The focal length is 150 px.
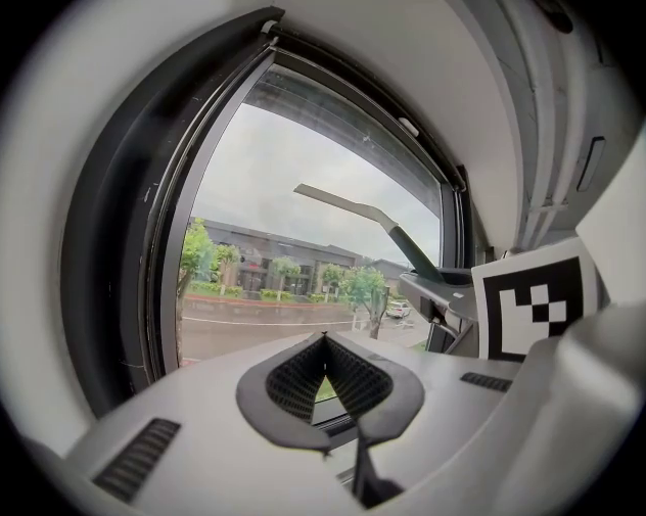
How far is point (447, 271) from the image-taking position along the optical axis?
0.512 ft

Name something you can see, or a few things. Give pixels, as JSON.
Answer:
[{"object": "squeegee", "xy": [348, 206]}]

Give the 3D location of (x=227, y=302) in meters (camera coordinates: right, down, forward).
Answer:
(-0.154, 0.073, 0.221)

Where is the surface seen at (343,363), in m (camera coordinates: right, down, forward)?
(0.012, 0.063, 0.081)

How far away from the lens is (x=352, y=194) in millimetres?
340

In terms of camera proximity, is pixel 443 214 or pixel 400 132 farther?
pixel 443 214

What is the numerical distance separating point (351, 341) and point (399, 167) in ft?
1.75

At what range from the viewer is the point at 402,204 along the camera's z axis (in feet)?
1.42

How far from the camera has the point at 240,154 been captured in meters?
0.22

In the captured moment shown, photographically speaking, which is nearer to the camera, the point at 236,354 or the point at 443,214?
the point at 236,354

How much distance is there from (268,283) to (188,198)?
0.569 ft

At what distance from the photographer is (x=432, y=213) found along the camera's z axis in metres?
0.53

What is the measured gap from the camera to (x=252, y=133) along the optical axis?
22.4cm

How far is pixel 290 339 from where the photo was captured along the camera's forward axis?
0.309ft

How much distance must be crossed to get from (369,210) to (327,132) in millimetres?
233

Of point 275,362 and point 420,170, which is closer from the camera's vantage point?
point 275,362

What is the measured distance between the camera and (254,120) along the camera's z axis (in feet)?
0.72

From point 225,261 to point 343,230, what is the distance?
23.4 centimetres
